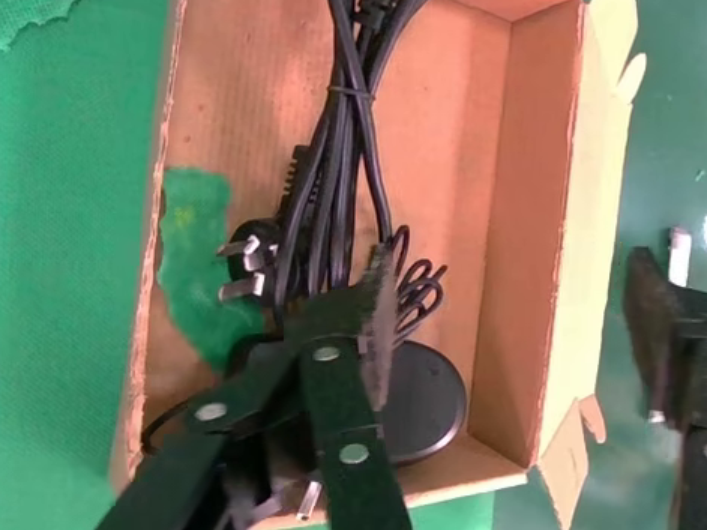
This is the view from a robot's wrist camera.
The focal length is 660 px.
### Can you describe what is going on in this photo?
A dark robotic gripper reaches over an open cardboard box that holds bundled black cables, a plug with metal prongs and a round black object. The box sits on a green surface, and a piece of green material lies inside it. Part of another dark object is visible at the right edge.

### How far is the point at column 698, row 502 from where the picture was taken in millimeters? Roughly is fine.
About 76 mm.

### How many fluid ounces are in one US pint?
16 fluid ounces

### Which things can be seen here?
There is a cardboard box, black cables, a plug with metal prongs, a round black object, some green material and a dark gripper.

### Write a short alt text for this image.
A dark gripper hovers over an open cardboard box of black cables on a green surface.

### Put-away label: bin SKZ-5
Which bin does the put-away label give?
SKZ-5

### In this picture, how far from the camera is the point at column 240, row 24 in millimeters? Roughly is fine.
Its depth is about 261 mm.

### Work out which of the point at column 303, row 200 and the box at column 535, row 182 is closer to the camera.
The point at column 303, row 200, I think.

